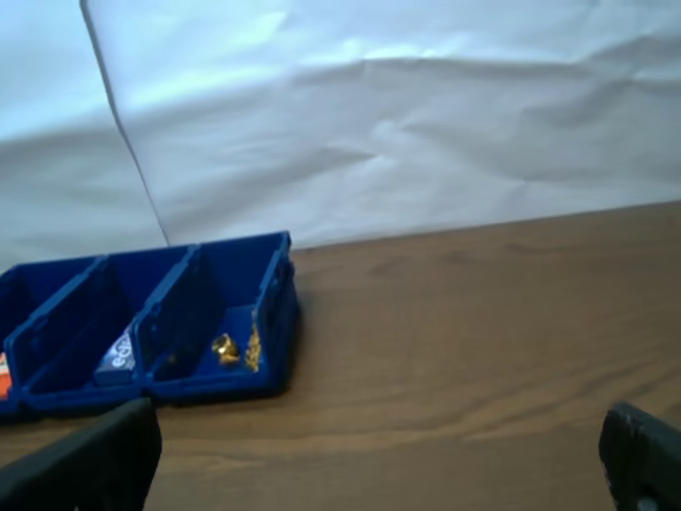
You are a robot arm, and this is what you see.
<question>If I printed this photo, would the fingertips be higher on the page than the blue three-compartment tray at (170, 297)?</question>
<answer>no</answer>
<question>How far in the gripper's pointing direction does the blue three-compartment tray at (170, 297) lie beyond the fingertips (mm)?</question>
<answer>approximately 259 mm</answer>
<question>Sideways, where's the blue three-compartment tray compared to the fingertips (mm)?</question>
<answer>left by 189 mm</answer>
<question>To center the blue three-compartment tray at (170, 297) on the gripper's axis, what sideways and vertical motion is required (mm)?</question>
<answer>left by 189 mm, down by 144 mm</answer>
